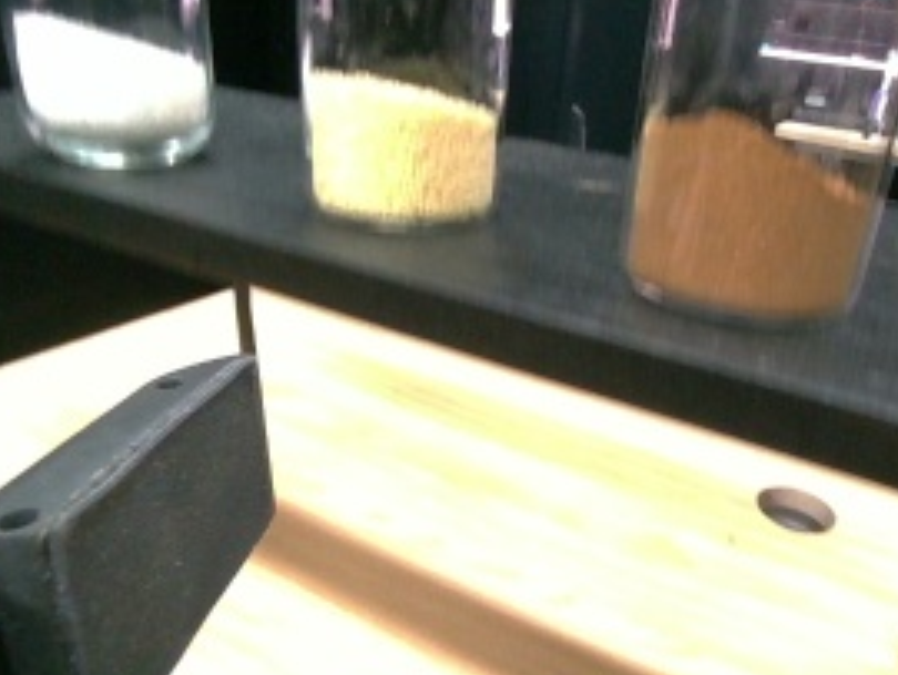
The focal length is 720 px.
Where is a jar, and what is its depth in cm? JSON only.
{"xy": [799, 8], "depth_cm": 13.5}
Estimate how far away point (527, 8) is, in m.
1.512
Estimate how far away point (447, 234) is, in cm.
20.1
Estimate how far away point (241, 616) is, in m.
0.339
